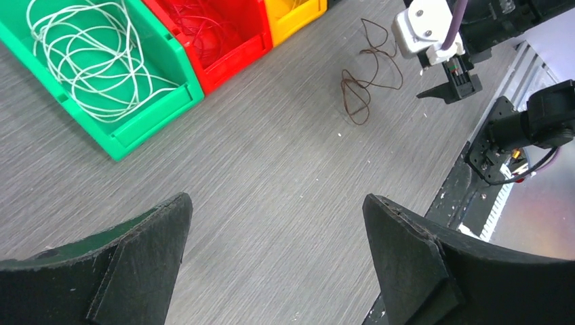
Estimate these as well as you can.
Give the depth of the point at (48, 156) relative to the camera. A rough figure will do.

30cm

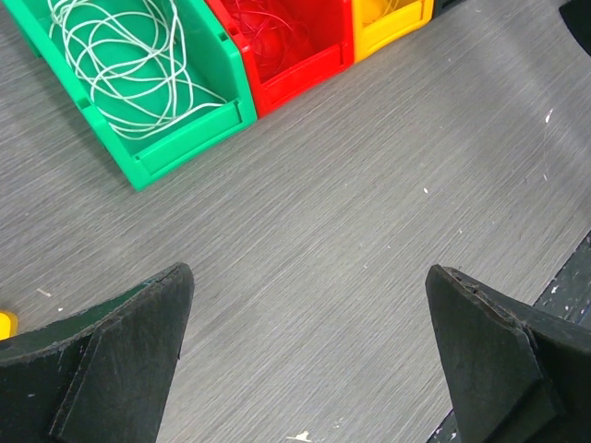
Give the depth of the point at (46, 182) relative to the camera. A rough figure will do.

33cm

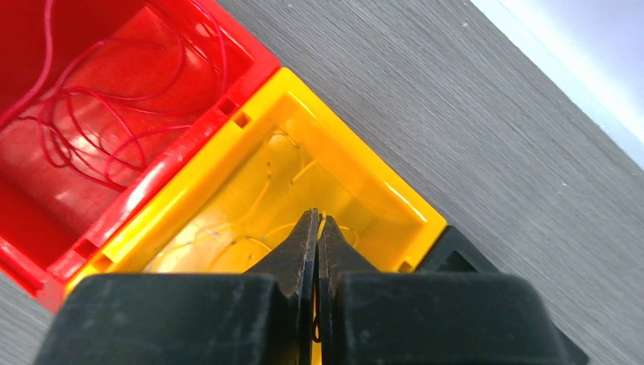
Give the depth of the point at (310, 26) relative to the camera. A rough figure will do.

25cm

